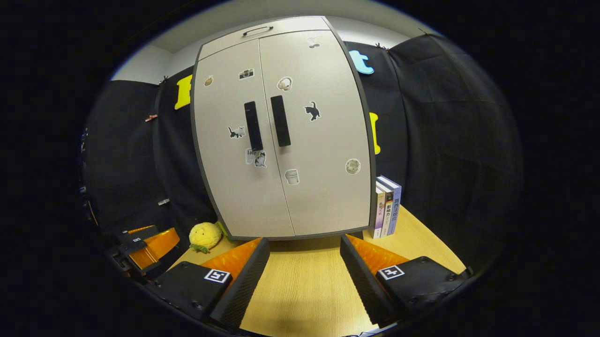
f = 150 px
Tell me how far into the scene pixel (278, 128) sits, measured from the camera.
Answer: roughly 35.3 cm
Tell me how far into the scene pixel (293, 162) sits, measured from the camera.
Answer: roughly 39.2 cm
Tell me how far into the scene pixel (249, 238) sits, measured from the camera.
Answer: roughly 47.1 cm
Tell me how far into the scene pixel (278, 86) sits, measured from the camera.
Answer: roughly 33.7 cm
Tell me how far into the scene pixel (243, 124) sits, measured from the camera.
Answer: roughly 37.2 cm
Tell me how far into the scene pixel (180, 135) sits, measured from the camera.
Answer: roughly 66.3 cm
